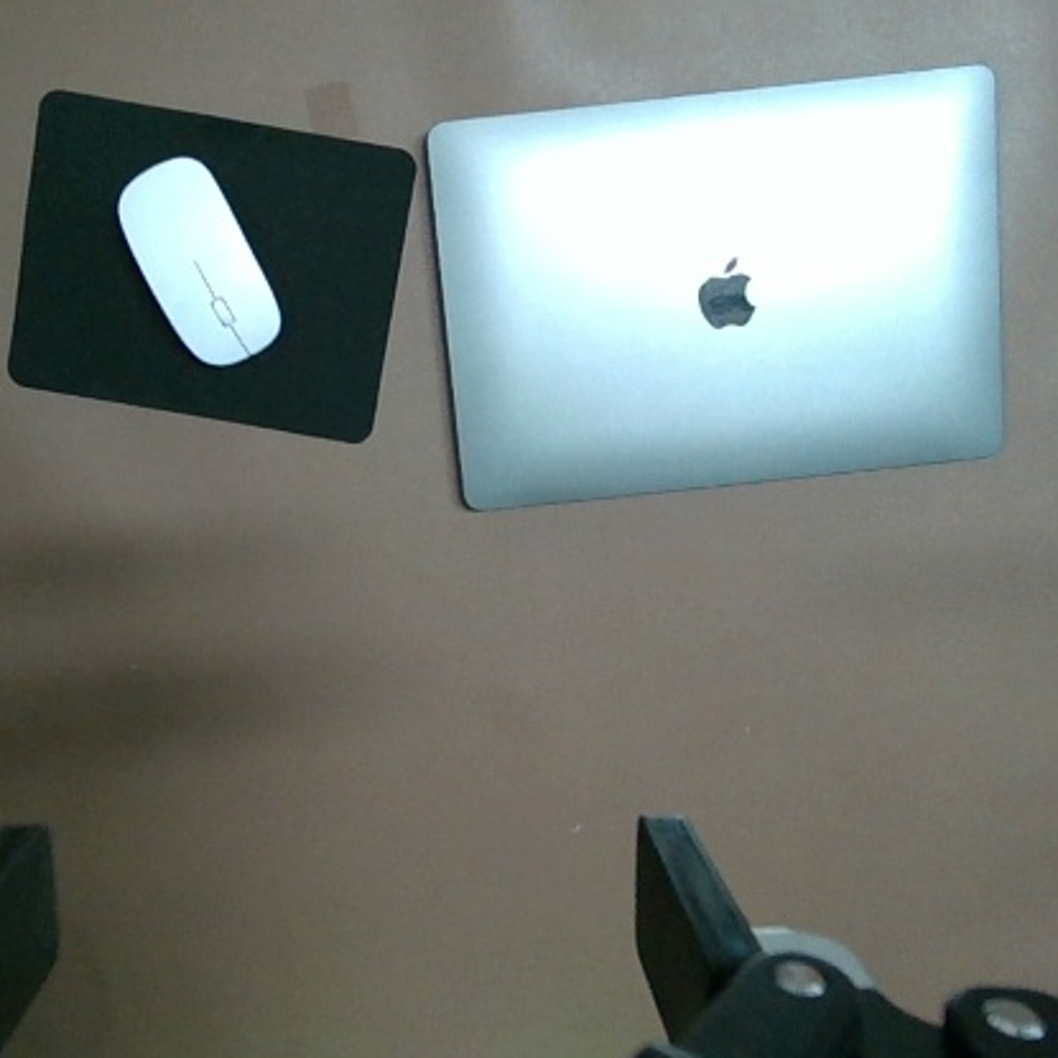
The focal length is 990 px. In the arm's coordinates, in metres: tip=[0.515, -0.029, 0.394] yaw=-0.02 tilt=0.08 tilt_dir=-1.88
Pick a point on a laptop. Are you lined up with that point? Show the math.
Laptop: pixel (707, 291)
Spot straight below the gripper: (410, 466)
Offset right in the image ≈ 0.163 m
Offset up in the image ≈ 0.094 m
Image right, in the arm's axes = (cos(yaw), sin(yaw)) = (cos(-0.02), sin(-0.02)) = (1.000, -0.020)
Image up, in the arm's axes = (-sin(yaw), cos(yaw)) = (0.020, 1.000)
Move = offset right × image right + offset up × image up = 0.163 × (1.000, -0.020) + 0.094 × (0.020, 1.000) = (0.165, 0.091) m
New position = tip + move = (0.515, -0.029) + (0.165, 0.091) = (0.680, 0.062) m
Length of the move = √(0.165² + 0.091²) = 0.188 m
Lined up (within 0.02 m)? 0.188 ≥ 0.02, so no
